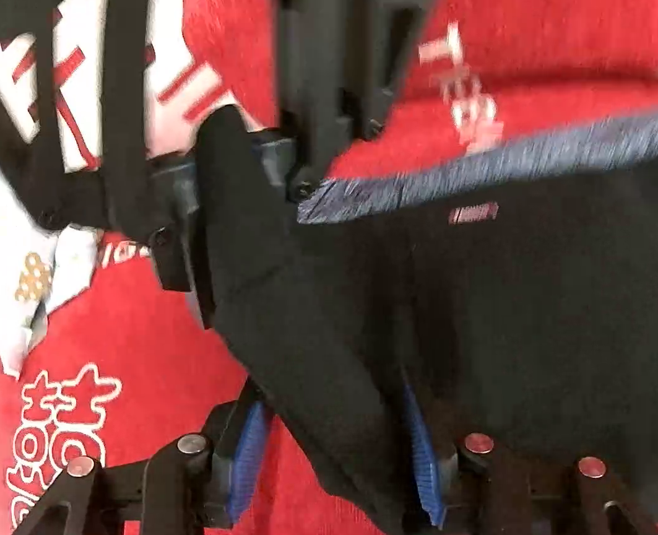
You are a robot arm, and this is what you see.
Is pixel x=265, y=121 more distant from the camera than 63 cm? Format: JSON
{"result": false}
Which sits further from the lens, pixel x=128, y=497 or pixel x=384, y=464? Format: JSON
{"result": "pixel x=384, y=464"}
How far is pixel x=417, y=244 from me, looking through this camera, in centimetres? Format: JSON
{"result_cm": 17.0}
